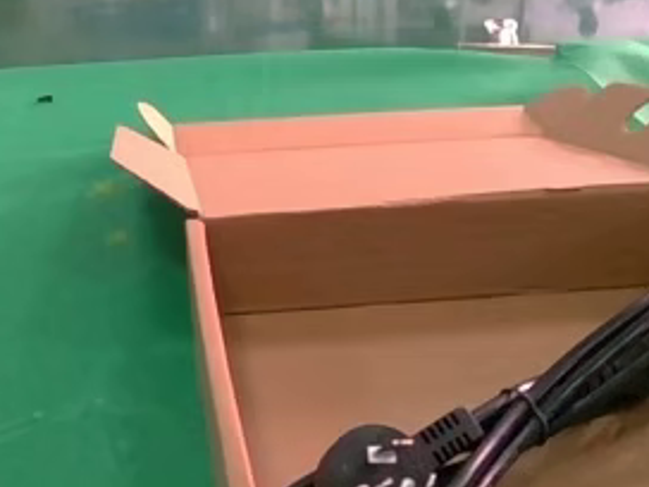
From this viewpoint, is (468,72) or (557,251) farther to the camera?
(468,72)

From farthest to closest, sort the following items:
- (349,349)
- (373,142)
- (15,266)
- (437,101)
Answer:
(437,101) → (373,142) → (15,266) → (349,349)

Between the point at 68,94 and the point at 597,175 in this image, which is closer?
the point at 597,175

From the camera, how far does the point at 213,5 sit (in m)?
3.013

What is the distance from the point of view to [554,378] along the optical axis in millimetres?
377

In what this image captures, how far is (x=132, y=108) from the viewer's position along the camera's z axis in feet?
2.187

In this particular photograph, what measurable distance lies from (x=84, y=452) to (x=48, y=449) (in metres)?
0.015

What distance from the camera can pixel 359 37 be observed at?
2.778 m

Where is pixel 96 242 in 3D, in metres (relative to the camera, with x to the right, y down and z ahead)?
(-0.125, -0.001, 0.506)

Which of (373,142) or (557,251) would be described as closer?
(557,251)

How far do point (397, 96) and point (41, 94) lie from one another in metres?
0.267

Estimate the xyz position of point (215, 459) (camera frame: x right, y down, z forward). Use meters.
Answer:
(-0.038, 0.074, 0.322)

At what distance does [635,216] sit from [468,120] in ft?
0.581

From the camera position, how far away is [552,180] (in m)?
0.515

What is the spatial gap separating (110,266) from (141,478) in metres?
0.160

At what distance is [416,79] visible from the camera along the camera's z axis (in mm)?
726

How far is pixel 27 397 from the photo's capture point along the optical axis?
15.50 inches

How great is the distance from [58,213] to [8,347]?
0.419ft

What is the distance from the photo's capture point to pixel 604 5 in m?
3.041

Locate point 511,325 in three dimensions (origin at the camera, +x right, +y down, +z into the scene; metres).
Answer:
(0.086, 0.038, 0.449)

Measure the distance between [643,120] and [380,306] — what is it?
0.260 m

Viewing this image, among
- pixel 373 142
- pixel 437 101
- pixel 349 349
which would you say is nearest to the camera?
pixel 349 349

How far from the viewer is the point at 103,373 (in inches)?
16.13
